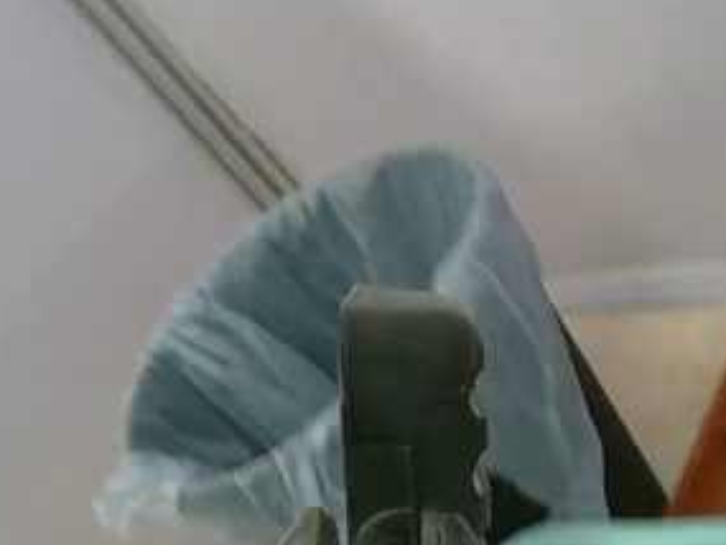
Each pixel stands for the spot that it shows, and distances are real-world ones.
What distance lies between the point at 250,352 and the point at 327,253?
7.6 centimetres

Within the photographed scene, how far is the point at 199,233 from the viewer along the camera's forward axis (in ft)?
2.96

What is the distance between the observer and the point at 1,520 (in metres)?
0.77

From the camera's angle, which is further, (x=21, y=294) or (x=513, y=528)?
(x=21, y=294)

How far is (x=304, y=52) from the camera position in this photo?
809 millimetres

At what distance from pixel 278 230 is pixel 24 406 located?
30.8 centimetres

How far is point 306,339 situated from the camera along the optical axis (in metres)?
0.61

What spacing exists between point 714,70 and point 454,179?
0.666 ft

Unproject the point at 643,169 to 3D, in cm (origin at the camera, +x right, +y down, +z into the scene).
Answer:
(20.1, -7.3, 72.0)

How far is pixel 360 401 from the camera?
0.18 m

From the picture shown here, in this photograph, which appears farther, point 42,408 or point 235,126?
point 235,126

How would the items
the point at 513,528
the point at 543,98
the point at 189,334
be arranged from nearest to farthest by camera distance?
the point at 513,528
the point at 189,334
the point at 543,98

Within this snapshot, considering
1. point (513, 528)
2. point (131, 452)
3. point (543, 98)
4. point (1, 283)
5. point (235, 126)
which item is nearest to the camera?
point (513, 528)

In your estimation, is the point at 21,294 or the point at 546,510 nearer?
the point at 546,510

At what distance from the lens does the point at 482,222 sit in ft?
1.49

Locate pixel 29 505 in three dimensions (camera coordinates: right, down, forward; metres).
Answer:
(-0.263, 0.184, 0.783)

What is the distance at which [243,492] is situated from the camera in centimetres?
42.5

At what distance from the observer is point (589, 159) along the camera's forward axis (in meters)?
0.74

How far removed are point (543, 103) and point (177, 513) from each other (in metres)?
0.41

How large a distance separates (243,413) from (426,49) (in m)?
0.31

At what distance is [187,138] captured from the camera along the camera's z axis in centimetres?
90.1

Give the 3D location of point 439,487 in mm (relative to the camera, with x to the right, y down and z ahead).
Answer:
(14, 39, 180)
